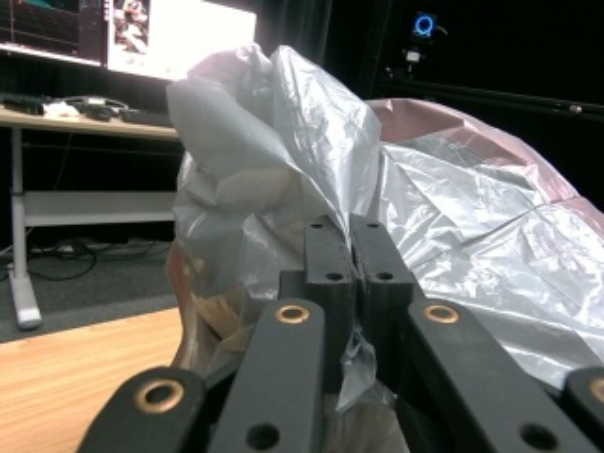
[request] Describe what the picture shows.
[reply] A black two-fingered gripper holds crinkled, translucent plastic above a wooden surface, with a desk and bright monitors in the background.
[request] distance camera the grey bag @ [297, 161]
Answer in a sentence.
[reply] The grey bag @ [297, 161] is at a depth of 13.3 cm.
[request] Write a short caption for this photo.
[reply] A black robotic gripper pinches a shiny translucent plastic bag.
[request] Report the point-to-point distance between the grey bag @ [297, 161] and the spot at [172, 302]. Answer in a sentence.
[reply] The Euclidean distance from the grey bag @ [297, 161] to the spot at [172, 302] measures 172.9 cm.
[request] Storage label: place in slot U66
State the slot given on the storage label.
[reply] Slot U66
